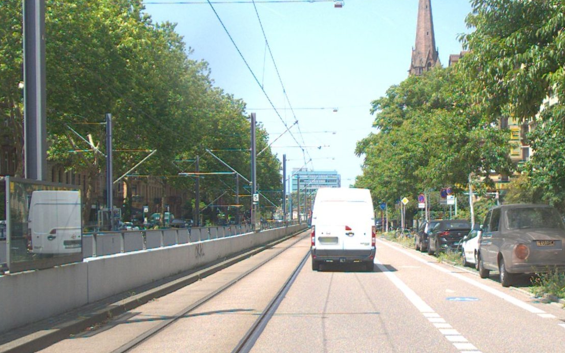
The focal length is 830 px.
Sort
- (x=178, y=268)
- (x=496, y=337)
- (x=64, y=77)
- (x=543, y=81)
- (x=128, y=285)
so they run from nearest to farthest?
(x=496, y=337) < (x=543, y=81) < (x=128, y=285) < (x=178, y=268) < (x=64, y=77)

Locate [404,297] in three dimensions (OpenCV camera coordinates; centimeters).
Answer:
(258, 243, 1723)

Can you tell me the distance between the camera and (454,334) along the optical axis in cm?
1155

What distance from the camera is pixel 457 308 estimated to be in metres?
15.0

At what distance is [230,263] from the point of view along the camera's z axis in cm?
2932

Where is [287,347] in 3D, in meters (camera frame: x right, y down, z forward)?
(0.06, 2.09, 10.54)

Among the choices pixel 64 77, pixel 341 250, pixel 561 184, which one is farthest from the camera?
pixel 64 77

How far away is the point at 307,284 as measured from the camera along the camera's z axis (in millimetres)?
21043

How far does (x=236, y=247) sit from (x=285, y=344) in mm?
25614

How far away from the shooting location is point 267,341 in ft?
35.6

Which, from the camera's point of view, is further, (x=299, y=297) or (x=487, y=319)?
(x=299, y=297)

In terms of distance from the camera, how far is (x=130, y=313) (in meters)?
14.6

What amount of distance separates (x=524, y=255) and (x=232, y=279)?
8356 millimetres

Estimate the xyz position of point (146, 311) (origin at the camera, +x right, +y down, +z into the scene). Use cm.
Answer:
(-242, 231, 1497)

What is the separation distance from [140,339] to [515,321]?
5.93 m

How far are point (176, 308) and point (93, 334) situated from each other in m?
3.59

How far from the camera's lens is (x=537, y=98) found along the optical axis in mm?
15721

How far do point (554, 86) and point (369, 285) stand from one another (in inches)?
322

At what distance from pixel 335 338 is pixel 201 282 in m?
11.2

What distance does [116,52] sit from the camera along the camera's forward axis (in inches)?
2019

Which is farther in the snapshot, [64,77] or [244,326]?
[64,77]

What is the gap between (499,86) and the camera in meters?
15.0
